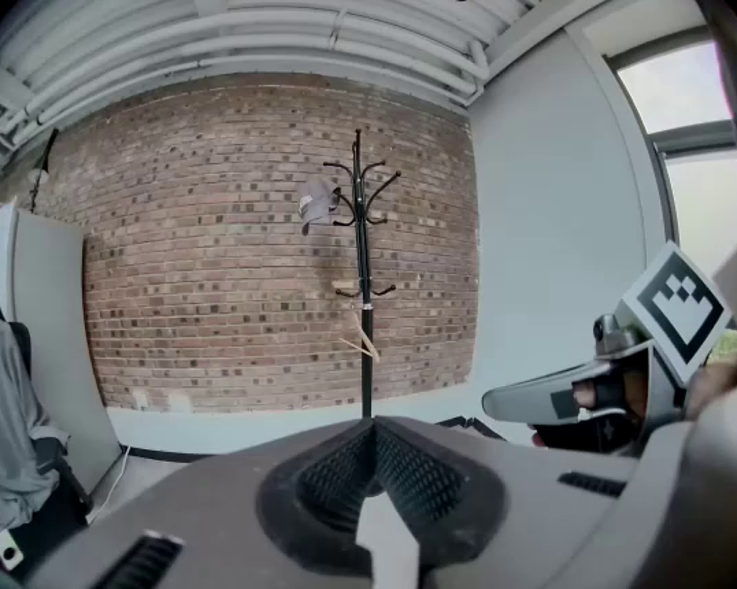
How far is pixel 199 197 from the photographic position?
0.921 meters

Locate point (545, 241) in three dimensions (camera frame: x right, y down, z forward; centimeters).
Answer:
(104.7, -33.7, 99.0)

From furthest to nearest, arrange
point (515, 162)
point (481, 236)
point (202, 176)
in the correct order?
point (481, 236)
point (515, 162)
point (202, 176)

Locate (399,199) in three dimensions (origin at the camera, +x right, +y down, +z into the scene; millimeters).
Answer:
(195, -618, 1275)

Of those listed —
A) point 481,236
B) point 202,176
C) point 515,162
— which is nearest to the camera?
point 202,176

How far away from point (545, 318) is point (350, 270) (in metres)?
1.209

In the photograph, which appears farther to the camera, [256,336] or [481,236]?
[481,236]

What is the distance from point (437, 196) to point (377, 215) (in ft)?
1.638

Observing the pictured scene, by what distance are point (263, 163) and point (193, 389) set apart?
53.92 inches

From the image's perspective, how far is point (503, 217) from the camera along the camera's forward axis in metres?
1.281

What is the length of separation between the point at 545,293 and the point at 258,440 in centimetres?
199.9

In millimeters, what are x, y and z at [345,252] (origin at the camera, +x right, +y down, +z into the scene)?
(-131, -243, 1189)

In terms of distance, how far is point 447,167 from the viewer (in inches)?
54.55

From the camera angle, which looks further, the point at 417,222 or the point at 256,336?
the point at 417,222

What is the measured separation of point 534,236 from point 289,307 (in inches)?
60.21

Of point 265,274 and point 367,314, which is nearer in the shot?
point 367,314

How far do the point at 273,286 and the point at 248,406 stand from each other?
73.6 cm

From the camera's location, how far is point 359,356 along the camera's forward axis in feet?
4.065

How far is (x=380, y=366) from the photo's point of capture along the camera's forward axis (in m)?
1.283

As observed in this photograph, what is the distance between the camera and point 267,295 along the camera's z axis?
3.499ft

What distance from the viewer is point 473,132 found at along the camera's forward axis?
1.440 m

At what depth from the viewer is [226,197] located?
3.189 ft

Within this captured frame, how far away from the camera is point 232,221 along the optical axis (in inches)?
38.98
